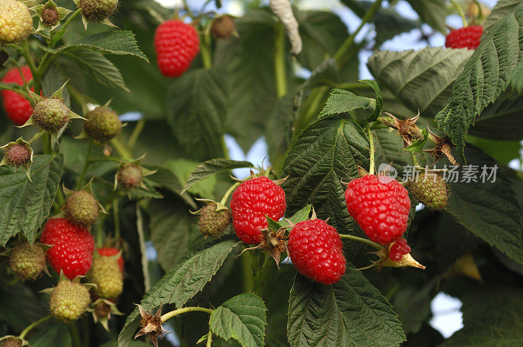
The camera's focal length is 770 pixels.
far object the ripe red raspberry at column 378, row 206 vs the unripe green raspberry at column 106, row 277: The unripe green raspberry
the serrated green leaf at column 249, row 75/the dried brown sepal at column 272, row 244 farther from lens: The serrated green leaf
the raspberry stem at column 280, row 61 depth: 15 inches
